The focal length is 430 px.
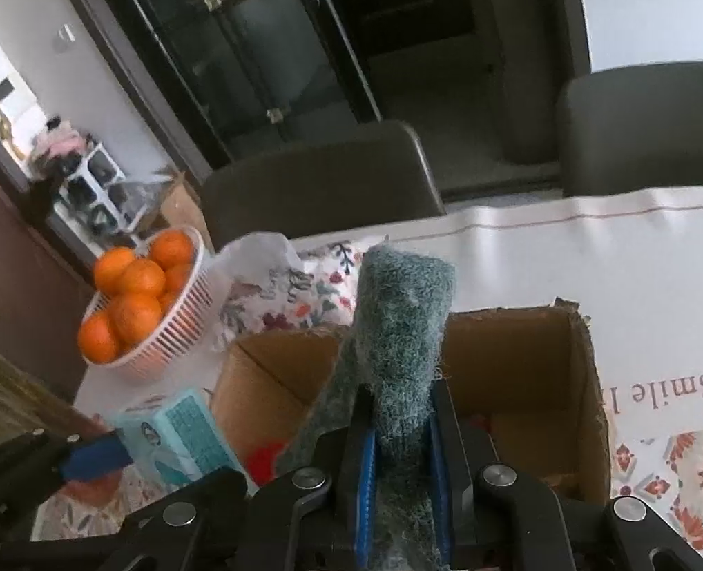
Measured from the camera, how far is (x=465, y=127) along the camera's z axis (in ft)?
6.065

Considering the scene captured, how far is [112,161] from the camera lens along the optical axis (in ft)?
5.310

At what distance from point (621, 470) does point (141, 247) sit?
710 mm

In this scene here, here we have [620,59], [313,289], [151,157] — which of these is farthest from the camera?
[151,157]

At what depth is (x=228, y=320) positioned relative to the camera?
0.483m

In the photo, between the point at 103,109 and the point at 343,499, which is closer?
the point at 343,499

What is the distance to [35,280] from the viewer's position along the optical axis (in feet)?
5.283

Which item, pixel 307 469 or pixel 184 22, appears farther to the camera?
pixel 184 22

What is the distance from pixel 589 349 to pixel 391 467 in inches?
5.49

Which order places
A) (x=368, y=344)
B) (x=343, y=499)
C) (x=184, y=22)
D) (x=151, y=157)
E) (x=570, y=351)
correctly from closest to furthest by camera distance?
(x=343, y=499) → (x=368, y=344) → (x=570, y=351) → (x=184, y=22) → (x=151, y=157)

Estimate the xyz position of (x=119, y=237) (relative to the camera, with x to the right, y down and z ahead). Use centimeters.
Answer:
(-107.0, -21.7, 174.2)

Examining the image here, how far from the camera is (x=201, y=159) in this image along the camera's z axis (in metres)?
1.684

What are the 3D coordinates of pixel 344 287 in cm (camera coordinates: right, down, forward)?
(-0.8, 0.2, 44.3)

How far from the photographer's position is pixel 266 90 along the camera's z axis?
1.431 metres

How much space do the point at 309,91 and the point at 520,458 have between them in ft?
4.648

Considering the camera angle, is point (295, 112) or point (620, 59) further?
point (295, 112)

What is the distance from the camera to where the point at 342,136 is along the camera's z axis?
1.733ft

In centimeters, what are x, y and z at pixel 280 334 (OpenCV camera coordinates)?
(-4.8, 3.2, 28.0)

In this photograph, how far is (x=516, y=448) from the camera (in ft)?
0.974

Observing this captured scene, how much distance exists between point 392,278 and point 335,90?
145.0cm

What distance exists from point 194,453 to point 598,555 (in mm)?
138

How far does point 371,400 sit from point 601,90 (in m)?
0.508

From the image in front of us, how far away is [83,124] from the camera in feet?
4.932
